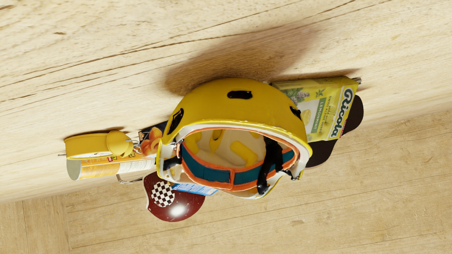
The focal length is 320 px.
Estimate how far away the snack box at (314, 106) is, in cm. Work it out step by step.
Opposite edges: (270, 83), (359, 83)
Real size ≈ 16.1 cm
Size in pixels = 359 - 270 = 89 px
Depth = focal length · real size / size in pixels = 320 · 16.1 / 89 = 57.9 cm
